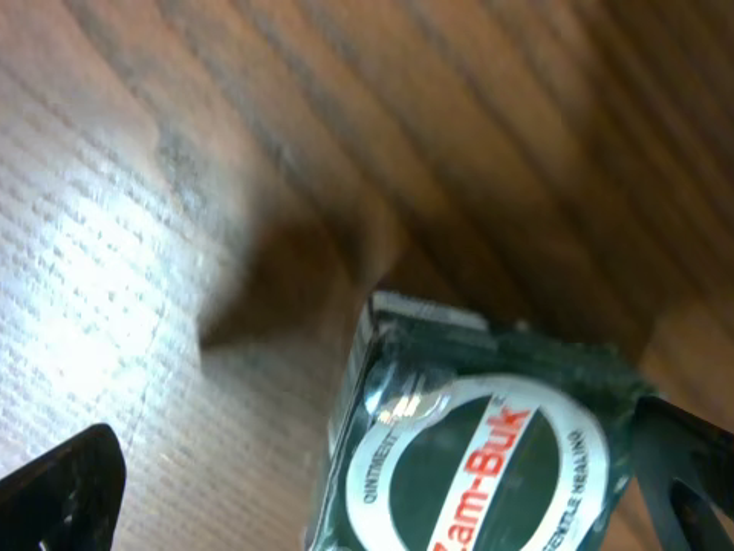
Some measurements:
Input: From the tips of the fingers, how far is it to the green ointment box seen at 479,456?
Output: Approximately 2.4 cm.
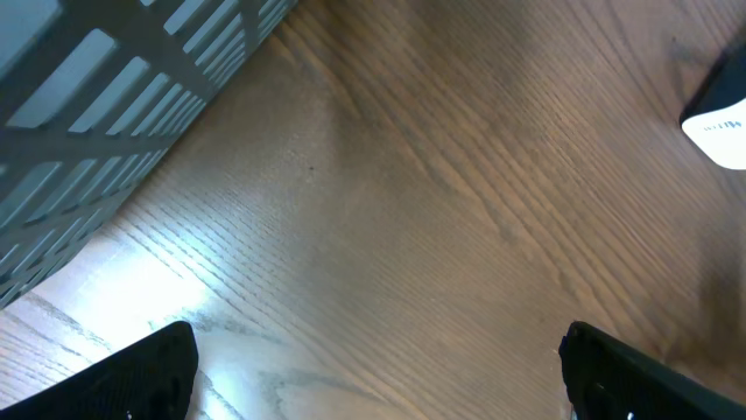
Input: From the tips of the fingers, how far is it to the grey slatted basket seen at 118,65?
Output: Approximately 10.8 cm.
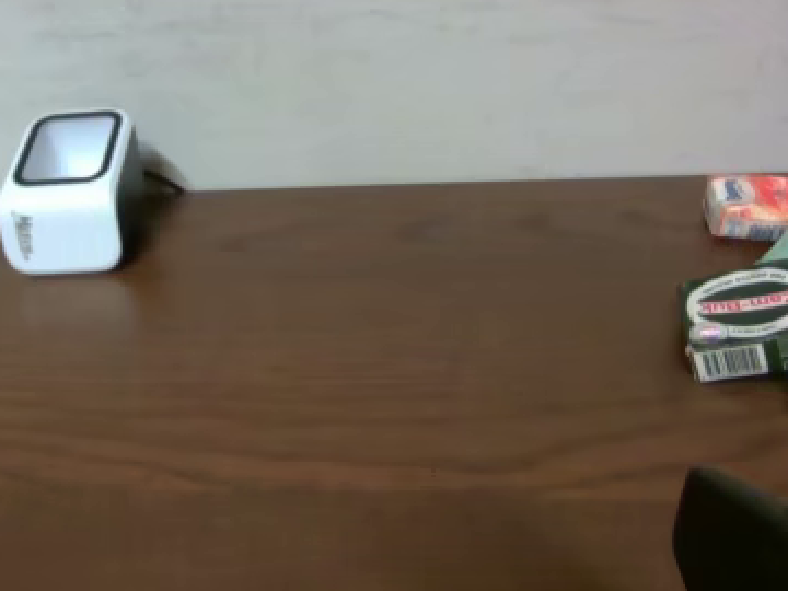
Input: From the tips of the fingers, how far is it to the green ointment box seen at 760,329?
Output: Approximately 34.3 cm.
